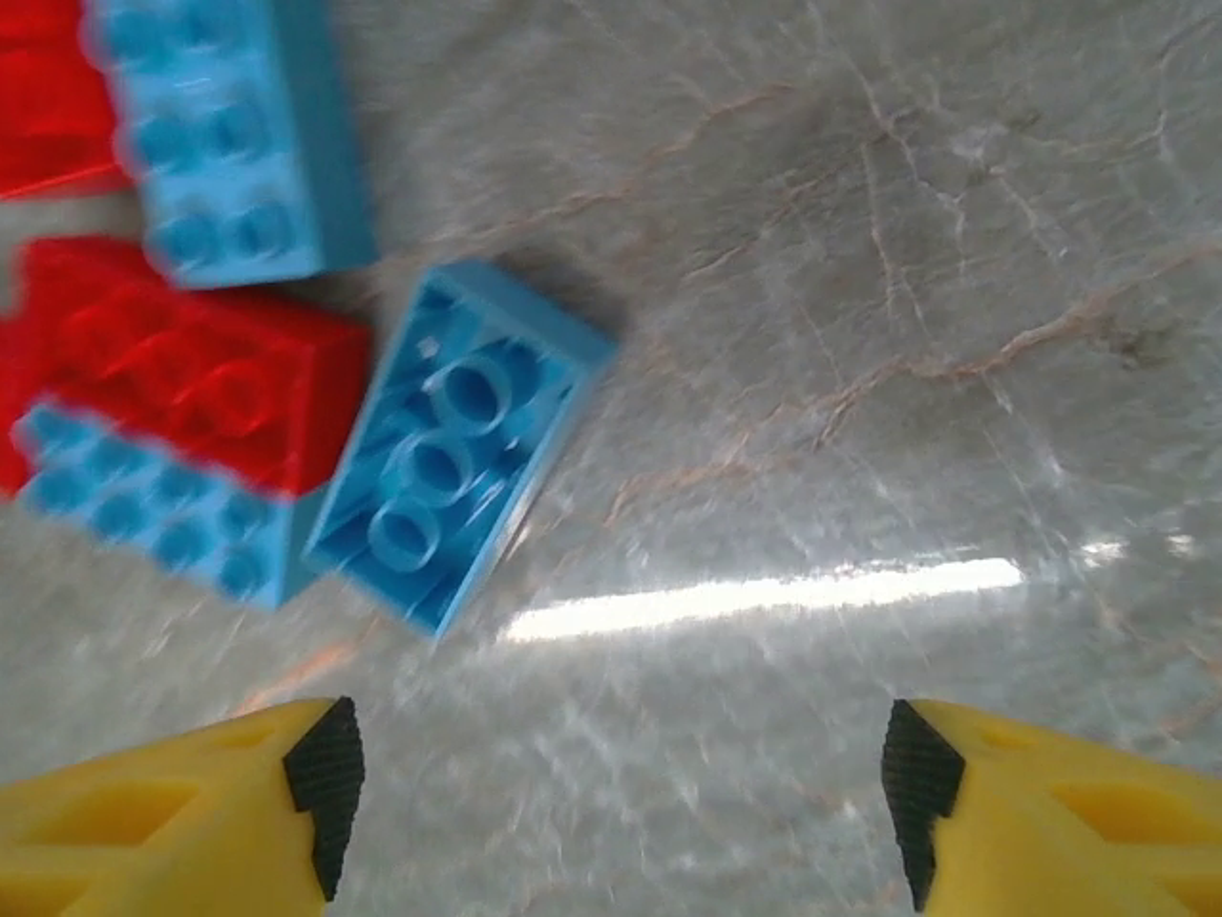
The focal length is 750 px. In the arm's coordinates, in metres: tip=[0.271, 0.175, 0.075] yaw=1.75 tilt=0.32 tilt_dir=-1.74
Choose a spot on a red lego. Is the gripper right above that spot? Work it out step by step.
Red lego: pixel (191, 383)
Spot straight below the gripper: (712, 533)
Error right in the picture ≈ -0.097 m
Error up in the picture ≈ 0.029 m
Picture right, in the arm's axes = (cos(yaw), sin(yaw)) = (cos(1.75), sin(1.75)) = (-0.178, 0.984)
Picture up, in the arm's axes = (-sin(yaw), cos(yaw)) = (-0.984, -0.178)
Move = error right × picture right + error up × picture up = -0.097 × (-0.178, 0.984) + 0.029 × (-0.984, -0.178) = (-0.011, -0.101) m
Target = tip + move = (0.271, 0.175) + (-0.011, -0.101) = (0.260, 0.074) m
Length of the move = √((-0.011)² + (-0.101)²) = 0.102 m
Lined up (within 0.02 m)? 0.102 ≥ 0.02, so no
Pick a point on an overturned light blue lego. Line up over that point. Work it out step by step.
Overturned light blue lego: pixel (461, 469)
Spot straight below the gripper: (712, 533)
Error right in the picture ≈ -0.042 m
Error up in the picture ≈ 0.017 m
Picture right, in the arm's axes = (cos(yaw), sin(yaw)) = (cos(1.75), sin(1.75)) = (-0.178, 0.984)
Picture up, in the arm's axes = (-sin(yaw), cos(yaw)) = (-0.984, -0.178)
Move = error right × picture right + error up × picture up = -0.042 × (-0.178, 0.984) + 0.017 × (-0.984, -0.178) = (-0.009, -0.044) m
Target = tip + move = (0.271, 0.175) + (-0.009, -0.044) = (0.262, 0.131) m
Length of the move = √((-0.009)² + (-0.044)²) = 0.045 m
Already lined up (within 0.02 m)? 0.045 ≥ 0.02, so no
